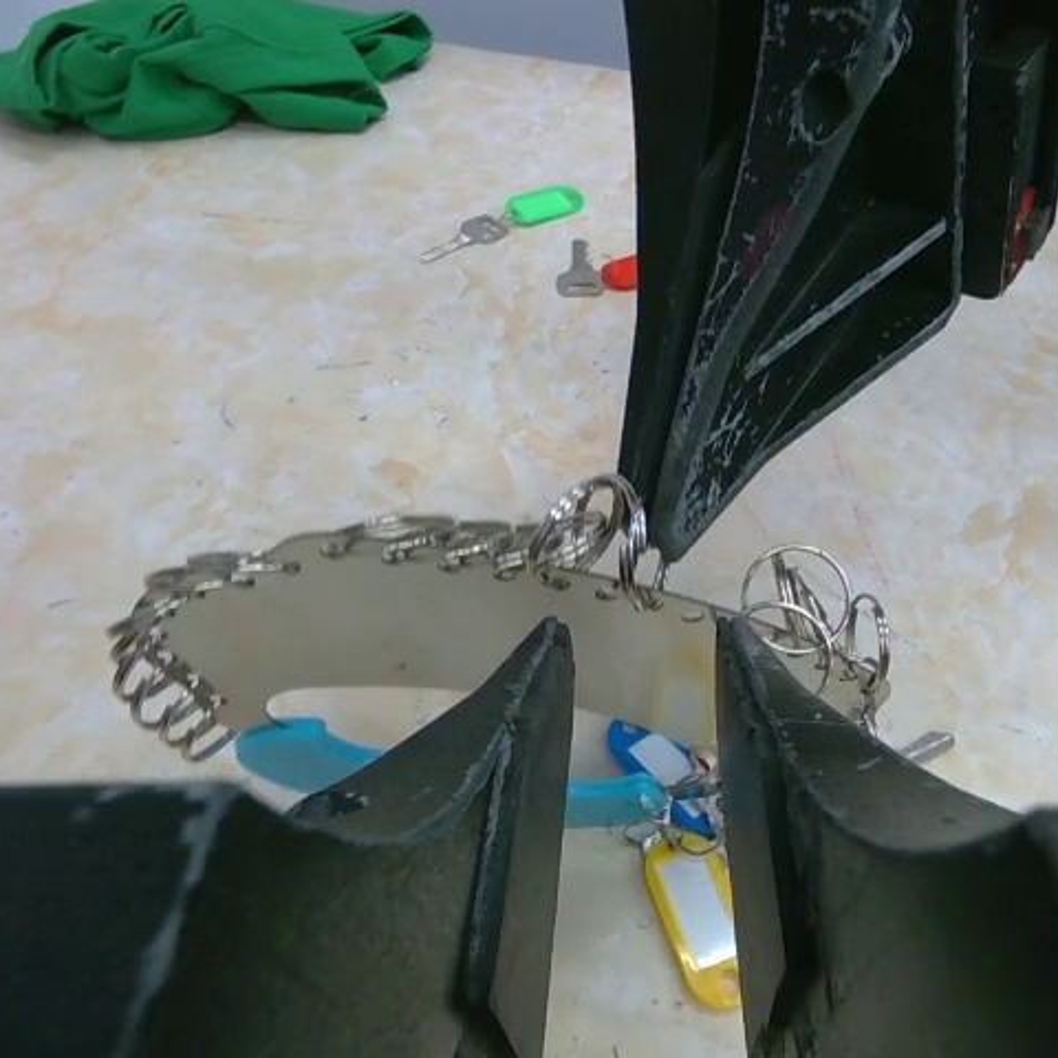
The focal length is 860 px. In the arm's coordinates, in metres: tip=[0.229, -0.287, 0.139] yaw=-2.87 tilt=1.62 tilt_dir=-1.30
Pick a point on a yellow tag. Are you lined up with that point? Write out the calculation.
Yellow tag: at (688, 887)
Where the gripper would land, going straight down: (651, 903)
Gap right in the image: about 0.011 m
Gap up in the image: about 0.004 m
Image right, in the arm's axes = (cos(yaw), sin(yaw)) = (cos(-2.87), sin(-2.87)) = (-0.963, -0.268)
Image up, in the arm's axes = (-sin(yaw), cos(yaw)) = (0.268, -0.963)
Move = gap right * image right + gap up * image up = 0.011 * (-0.963, -0.268) + 0.004 * (0.268, -0.963) = (-0.010, -0.007) m
Target = tip + move = (0.229, -0.287) + (-0.010, -0.007) = (0.219, -0.294) m
Distance to move = sqrt((-0.010)^2 + (-0.007)^2) = 0.012 m
Lined up (within 0.02 m)? 0.012 < 0.02, so yes
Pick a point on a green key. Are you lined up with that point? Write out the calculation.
Green key: at (547, 203)
Where the gripper would land, going straight down: (651, 903)
Gap right in the image: about -0.060 m
Gap up in the image: about 0.379 m
Image right, in the arm's axes = (cos(yaw), sin(yaw)) = (cos(-2.87), sin(-2.87)) = (-0.963, -0.268)
Image up, in the arm's axes = (-sin(yaw), cos(yaw)) = (0.268, -0.963)
Move = gap right * image right + gap up * image up = -0.060 * (-0.963, -0.268) + 0.379 * (0.268, -0.963) = (0.159, -0.349) m
Target = tip + move = (0.229, -0.287) + (0.159, -0.349) = (0.388, -0.636) m
Distance to move = sqrt(0.159^2 + (-0.349)^2) = 0.384 m
Lined up (within 0.02 m)? 0.384 >= 0.02, so no
